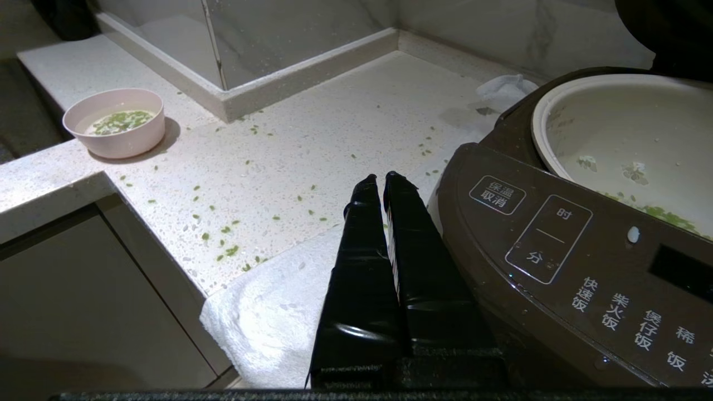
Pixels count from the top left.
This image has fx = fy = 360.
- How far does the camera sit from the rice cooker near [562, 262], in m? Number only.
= 0.140
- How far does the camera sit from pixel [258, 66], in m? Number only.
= 0.552
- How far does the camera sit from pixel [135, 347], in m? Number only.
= 0.698
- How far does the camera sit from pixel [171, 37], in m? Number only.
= 0.567
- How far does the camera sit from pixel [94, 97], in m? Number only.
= 0.502
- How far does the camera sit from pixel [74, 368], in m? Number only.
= 0.620
